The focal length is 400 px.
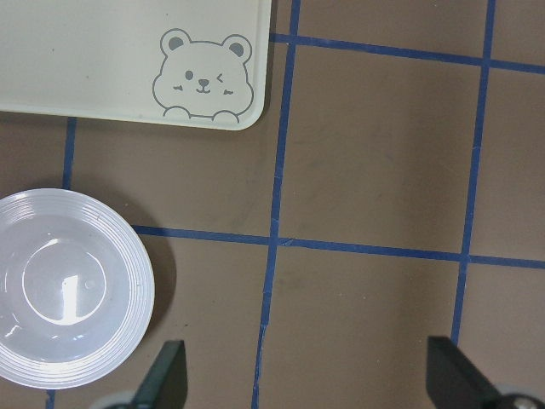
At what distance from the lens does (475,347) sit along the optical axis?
1.630ft

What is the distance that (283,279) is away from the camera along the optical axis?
1.573 ft

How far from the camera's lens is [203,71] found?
45.8 centimetres

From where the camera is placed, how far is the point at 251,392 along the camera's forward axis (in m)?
0.48

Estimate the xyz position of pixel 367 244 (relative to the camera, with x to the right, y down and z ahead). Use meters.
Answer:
(0.113, 0.048, 0.483)

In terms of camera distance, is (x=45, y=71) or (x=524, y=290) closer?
(x=45, y=71)

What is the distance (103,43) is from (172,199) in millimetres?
194

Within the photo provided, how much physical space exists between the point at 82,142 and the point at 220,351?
29.5 centimetres

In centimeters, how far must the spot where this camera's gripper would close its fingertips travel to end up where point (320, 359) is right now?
35.6

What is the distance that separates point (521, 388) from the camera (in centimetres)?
50.2

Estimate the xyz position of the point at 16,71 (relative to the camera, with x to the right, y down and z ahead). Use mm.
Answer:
(-293, -151, 447)

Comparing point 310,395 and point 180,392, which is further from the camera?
point 310,395

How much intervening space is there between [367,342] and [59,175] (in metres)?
0.42

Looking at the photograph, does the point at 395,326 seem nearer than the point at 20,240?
No

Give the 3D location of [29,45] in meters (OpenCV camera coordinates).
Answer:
(-0.278, -0.180, 0.446)

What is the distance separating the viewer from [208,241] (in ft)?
1.55

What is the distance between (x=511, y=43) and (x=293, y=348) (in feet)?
1.50

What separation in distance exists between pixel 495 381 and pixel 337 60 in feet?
1.46

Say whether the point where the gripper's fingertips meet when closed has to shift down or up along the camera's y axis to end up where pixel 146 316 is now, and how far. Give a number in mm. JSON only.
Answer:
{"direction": "down", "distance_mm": 68}

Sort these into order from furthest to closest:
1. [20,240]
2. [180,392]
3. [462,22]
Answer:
[462,22] > [20,240] > [180,392]

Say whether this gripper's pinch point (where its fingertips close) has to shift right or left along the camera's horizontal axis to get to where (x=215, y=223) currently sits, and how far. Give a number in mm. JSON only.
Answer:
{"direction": "left", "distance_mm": 81}

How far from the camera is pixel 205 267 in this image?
0.47 metres

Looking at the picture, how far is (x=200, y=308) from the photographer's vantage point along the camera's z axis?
476 millimetres

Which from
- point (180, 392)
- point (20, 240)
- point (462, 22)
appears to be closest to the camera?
point (180, 392)

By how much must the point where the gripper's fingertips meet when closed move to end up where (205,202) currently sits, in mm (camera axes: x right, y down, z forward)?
(-93, -60, 309)

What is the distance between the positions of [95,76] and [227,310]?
0.31m

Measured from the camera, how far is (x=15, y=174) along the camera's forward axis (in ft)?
1.50
